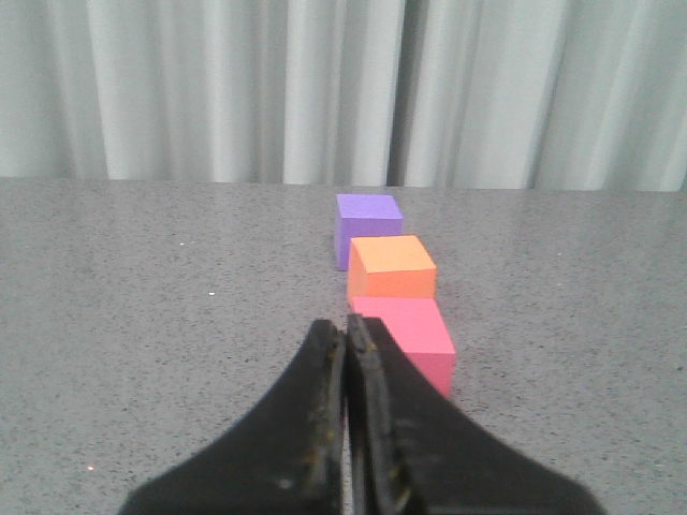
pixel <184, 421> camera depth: 34 centimeters
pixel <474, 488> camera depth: 6 centimeters
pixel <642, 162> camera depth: 81 centimeters
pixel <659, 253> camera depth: 60 centimeters
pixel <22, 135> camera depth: 66 centimeters
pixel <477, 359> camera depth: 41 centimeters
